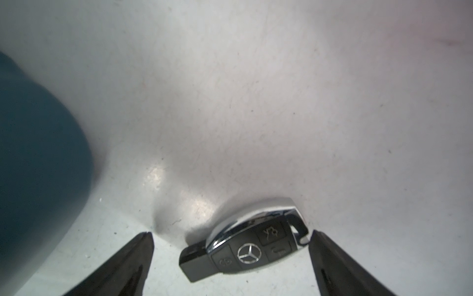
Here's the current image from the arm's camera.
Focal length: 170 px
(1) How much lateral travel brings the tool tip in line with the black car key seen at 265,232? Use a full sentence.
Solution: Centering the tool tip on the black car key seen at 265,232 calls for a sideways translation of 0.7 inches right.
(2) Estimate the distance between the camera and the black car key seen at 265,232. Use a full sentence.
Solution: The camera sees the black car key seen at 265,232 at a depth of 3.5 inches.
